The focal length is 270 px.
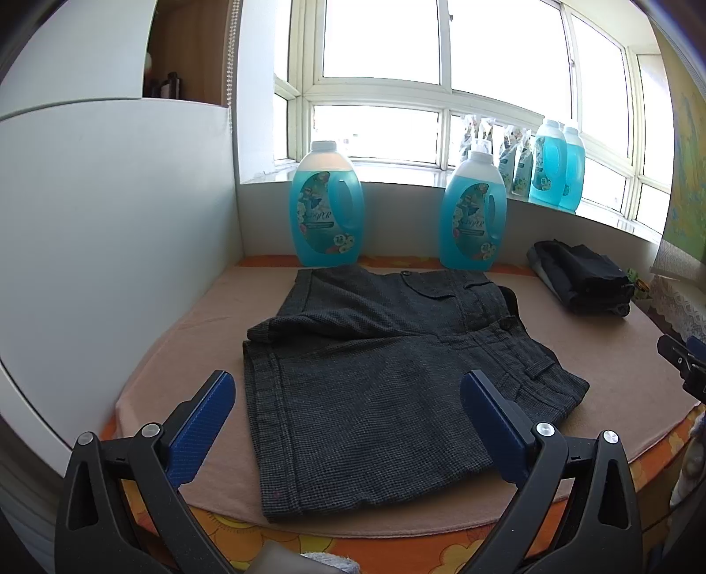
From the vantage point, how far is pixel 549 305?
0.454m

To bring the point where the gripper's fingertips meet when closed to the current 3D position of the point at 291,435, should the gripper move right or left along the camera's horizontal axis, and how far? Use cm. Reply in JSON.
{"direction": "left", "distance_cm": 5.4}

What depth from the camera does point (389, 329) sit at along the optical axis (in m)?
0.355

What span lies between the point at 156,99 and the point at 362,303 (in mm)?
469

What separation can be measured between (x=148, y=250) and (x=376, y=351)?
36.5 centimetres

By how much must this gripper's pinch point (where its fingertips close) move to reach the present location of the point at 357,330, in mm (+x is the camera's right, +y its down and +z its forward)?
(12, 14, 222)

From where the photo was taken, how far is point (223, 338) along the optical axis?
0.374 metres

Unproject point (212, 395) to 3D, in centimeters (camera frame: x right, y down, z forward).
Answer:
(-5.1, 3.9, 8.9)

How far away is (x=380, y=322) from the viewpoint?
369mm

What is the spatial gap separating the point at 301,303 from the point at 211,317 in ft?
0.522

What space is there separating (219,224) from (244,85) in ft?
1.234

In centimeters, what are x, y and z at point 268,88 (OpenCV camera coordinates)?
(-24.9, -64.0, 65.0)

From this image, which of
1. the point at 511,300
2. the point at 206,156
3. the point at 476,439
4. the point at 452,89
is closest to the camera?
the point at 476,439

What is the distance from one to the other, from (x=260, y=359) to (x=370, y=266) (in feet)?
1.191

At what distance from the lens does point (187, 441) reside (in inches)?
2.63

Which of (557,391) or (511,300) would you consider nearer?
(557,391)

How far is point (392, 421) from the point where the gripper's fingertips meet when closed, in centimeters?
15.1

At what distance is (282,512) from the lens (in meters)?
0.153

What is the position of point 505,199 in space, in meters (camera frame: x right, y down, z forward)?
(0.360, -0.213, 0.521)

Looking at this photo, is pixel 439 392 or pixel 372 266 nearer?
pixel 439 392

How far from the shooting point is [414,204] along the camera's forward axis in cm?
59.5

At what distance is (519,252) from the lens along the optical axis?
24.81 inches

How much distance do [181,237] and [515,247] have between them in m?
0.774

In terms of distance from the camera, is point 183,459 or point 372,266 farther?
point 372,266

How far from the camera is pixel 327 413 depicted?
258 millimetres

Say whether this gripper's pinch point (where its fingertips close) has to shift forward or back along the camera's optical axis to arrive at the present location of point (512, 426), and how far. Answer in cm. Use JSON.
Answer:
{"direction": "back", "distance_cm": 6.4}

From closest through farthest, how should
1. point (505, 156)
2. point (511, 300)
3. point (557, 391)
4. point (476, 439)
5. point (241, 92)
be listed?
point (476, 439) → point (557, 391) → point (511, 300) → point (241, 92) → point (505, 156)
